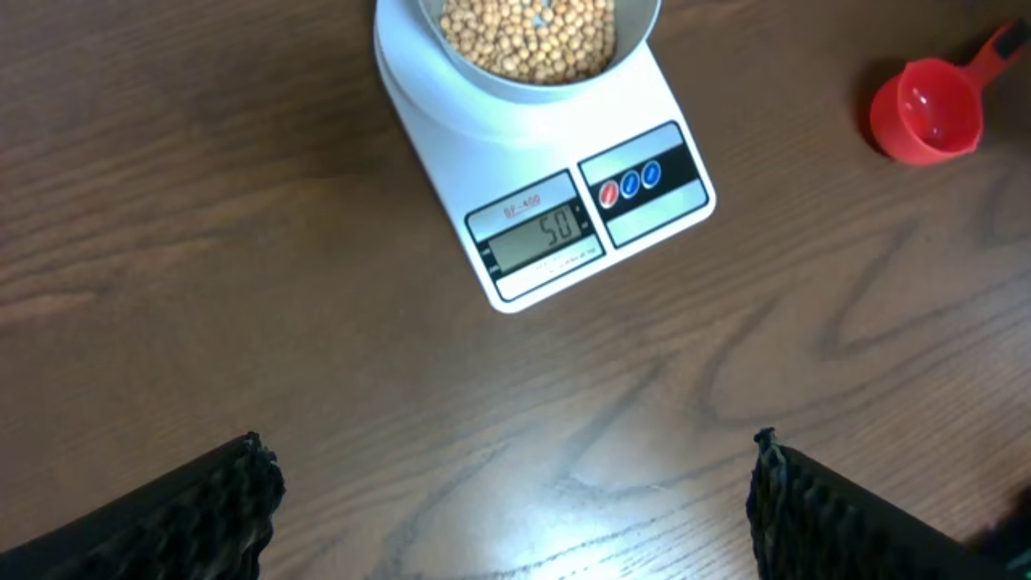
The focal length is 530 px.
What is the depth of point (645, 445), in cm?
31.9
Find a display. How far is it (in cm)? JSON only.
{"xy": [550, 231], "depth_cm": 30.2}
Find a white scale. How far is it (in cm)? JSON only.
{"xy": [571, 178], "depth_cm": 30.3}
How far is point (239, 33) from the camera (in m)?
0.31
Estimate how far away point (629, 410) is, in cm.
31.9
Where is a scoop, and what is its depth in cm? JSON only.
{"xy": [925, 110], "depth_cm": 34.0}
